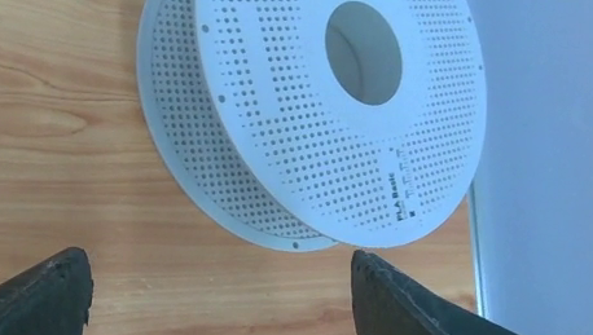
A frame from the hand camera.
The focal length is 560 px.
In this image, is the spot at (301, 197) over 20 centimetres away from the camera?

Yep.

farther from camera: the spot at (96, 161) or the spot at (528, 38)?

The spot at (528, 38).

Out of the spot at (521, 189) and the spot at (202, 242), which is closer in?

The spot at (202, 242).

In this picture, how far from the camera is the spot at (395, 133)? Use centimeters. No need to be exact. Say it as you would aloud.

Twenty-nine centimetres.

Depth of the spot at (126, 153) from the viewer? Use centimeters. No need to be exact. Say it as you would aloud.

Twenty-seven centimetres.

